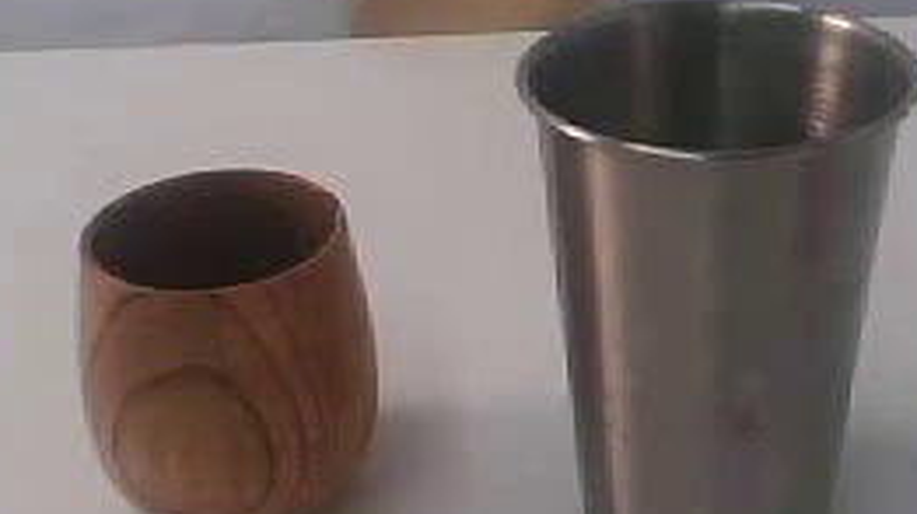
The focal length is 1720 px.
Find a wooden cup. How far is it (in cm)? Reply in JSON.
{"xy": [222, 347], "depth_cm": 38.1}
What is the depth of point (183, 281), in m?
0.435
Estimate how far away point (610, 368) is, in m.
0.377
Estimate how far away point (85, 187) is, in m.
0.601
